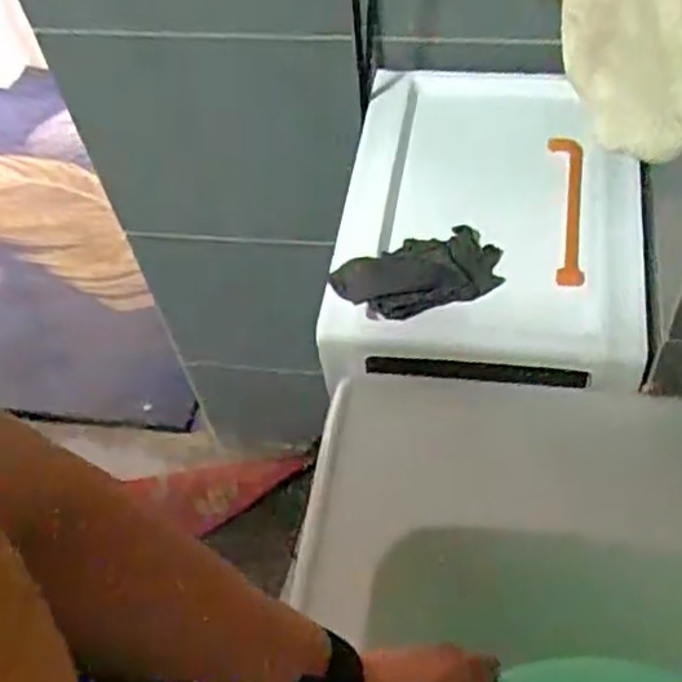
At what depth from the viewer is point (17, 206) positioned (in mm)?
1861

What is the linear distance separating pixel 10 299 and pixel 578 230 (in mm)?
1325

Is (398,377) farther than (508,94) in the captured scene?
No

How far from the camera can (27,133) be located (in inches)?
84.61

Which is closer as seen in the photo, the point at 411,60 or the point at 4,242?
the point at 411,60

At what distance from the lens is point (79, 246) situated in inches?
71.50

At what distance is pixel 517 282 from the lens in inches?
26.69

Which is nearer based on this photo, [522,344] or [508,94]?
[522,344]

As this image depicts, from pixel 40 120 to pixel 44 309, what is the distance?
61.7 cm

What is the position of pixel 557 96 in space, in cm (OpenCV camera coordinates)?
(20.9, -23.5, 79.3)

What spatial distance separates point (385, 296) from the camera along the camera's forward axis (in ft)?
2.190

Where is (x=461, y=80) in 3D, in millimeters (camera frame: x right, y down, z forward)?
(121, -257, 823)

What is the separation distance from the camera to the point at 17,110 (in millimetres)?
2095

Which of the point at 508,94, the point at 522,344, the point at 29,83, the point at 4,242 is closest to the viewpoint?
the point at 522,344

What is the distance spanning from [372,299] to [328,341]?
49mm

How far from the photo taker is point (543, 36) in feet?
2.755

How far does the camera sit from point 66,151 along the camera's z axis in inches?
81.85

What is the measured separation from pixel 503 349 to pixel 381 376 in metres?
0.100

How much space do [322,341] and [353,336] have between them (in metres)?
0.025

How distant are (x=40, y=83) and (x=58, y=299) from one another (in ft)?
2.088

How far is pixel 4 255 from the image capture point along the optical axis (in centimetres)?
178.1

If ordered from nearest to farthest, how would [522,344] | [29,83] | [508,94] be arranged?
[522,344] → [508,94] → [29,83]

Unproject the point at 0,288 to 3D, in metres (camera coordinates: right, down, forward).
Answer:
(-0.688, -0.104, 1.742)
